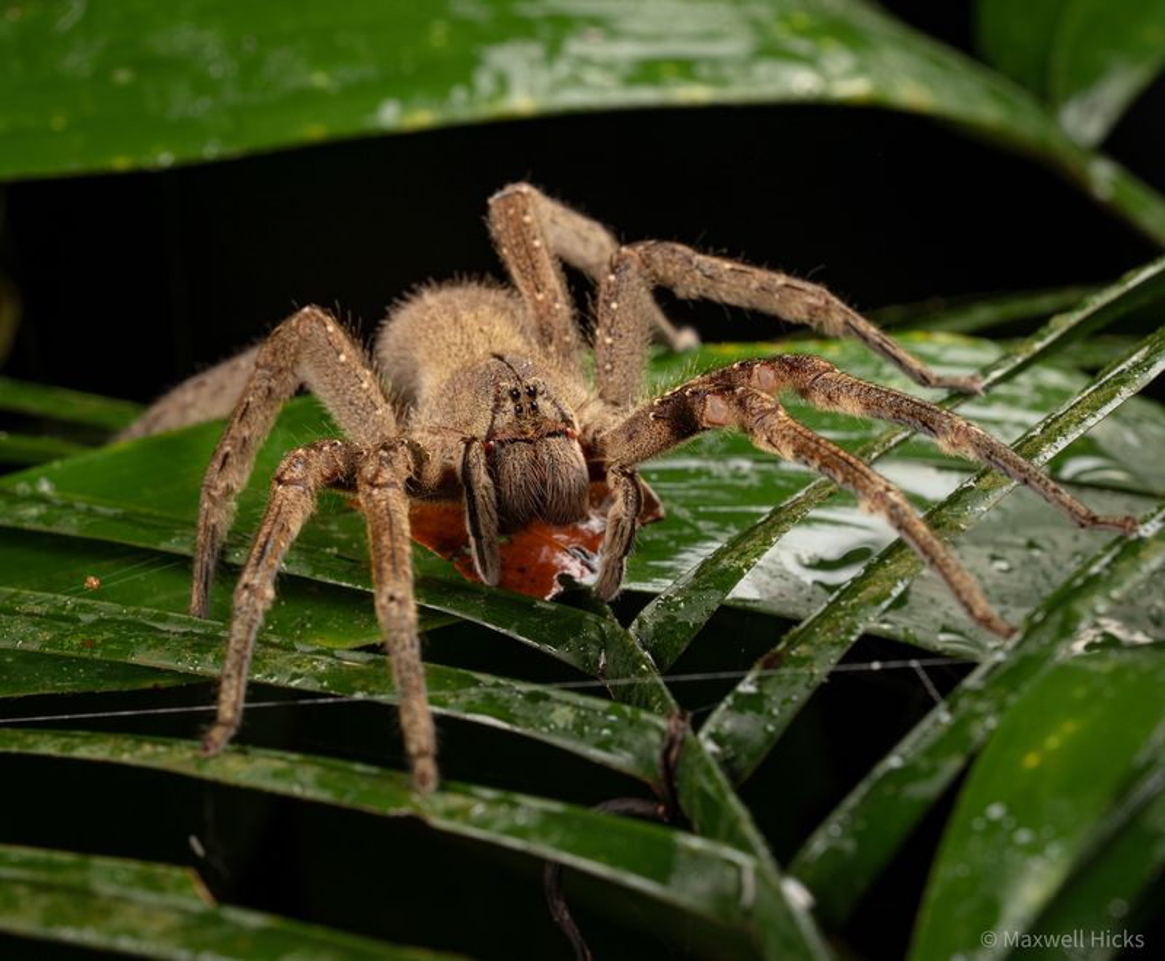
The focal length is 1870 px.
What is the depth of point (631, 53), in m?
0.288
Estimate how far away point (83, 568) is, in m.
0.223
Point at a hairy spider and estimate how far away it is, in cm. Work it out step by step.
Location: (535, 424)
Endpoints: (134, 431), (972, 380)
Span in the image = √((972 − 134)² + (431 − 380)²) = 840 px
Actual span ≈ 10.5 cm
Depth = focal length × actual span / span in the image = 1870 × 10.5 / 840 = 23.4 cm
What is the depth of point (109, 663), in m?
0.200
